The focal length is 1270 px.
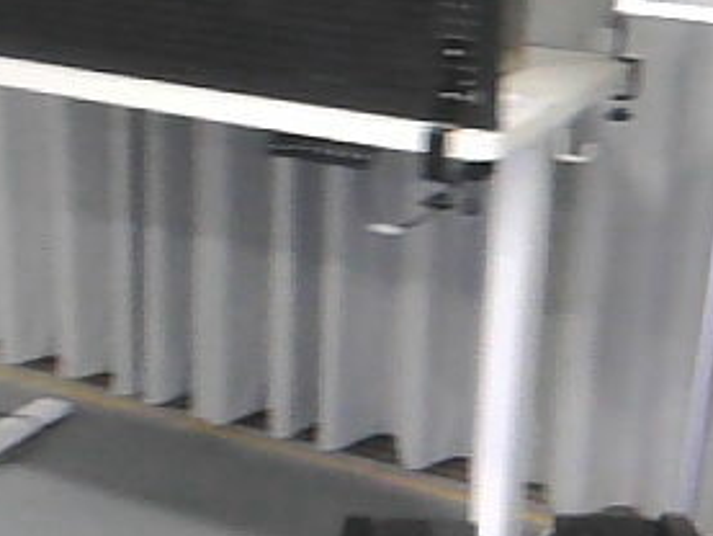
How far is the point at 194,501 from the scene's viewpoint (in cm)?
220.7

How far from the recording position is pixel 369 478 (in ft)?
7.451

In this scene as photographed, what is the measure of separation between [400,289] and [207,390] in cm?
45.8

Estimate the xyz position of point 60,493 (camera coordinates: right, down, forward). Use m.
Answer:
(-0.494, 0.382, 2.235)

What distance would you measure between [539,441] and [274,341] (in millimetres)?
510

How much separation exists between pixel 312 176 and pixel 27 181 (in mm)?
648

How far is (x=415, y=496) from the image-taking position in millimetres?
2206

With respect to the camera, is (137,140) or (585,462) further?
(137,140)

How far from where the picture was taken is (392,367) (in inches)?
88.50

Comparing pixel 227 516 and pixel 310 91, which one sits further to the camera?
pixel 227 516

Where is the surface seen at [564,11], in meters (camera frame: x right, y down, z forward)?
(0.313, -0.387, 1.898)

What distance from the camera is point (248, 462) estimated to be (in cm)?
233.3

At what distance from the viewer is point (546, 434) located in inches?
84.55

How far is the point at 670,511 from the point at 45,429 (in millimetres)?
1161

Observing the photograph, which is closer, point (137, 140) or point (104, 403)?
point (137, 140)

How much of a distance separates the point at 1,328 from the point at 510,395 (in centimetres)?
136.9

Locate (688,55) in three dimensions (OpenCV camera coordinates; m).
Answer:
(0.494, -0.319, 1.860)

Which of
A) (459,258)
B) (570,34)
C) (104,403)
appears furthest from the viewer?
(104,403)

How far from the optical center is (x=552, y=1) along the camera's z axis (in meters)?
1.889

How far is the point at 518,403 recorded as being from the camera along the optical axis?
165.3cm

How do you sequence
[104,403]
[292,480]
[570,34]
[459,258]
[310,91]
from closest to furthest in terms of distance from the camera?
1. [310,91]
2. [570,34]
3. [459,258]
4. [292,480]
5. [104,403]

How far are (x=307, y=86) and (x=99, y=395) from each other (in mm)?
1317

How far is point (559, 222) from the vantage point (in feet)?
6.624
